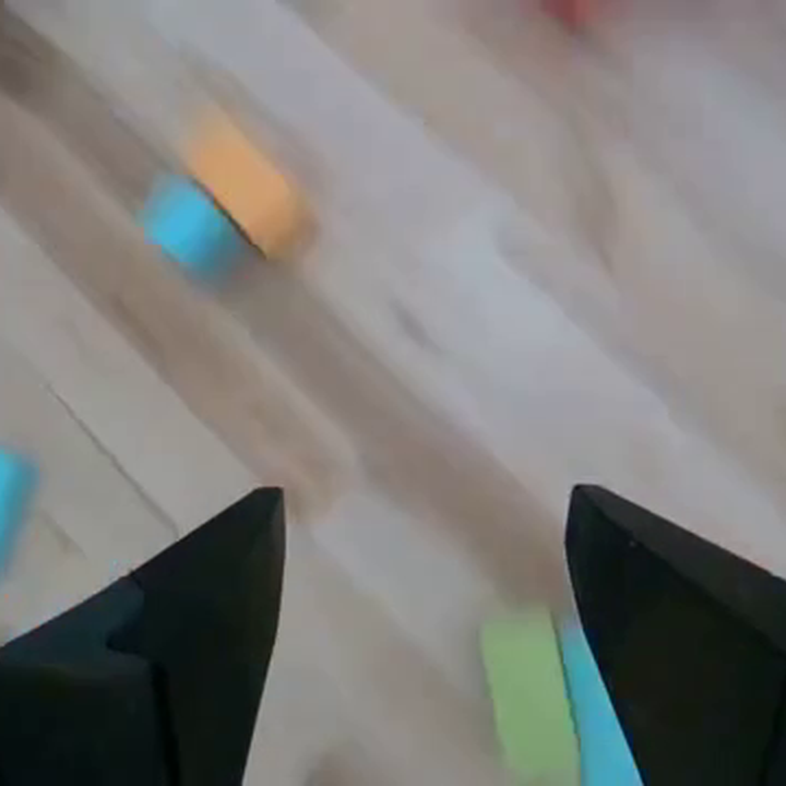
Prompt: Would the orange block near (x=234, y=171) get closer to the centre if the camera's view shifted right?
A: yes
B: no
Response: B: no

Prompt: Along the image's horizontal, which way should someone push the green block near (x=525, y=677) to move it toward the orange block near (x=234, y=171), right or left?
A: left
B: right
Response: A: left

Prompt: Ranked by vertical place in the image, with rank 1 nearest the top edge, which of the green block near (x=525, y=677) or the orange block near (x=234, y=171) has the lower-numbered rank?
A: the green block
B: the orange block
Response: B: the orange block

Prompt: Pulling the green block near (x=525, y=677) to centre it in the picture: is the leading edge its right or left side?
A: left
B: right
Response: A: left

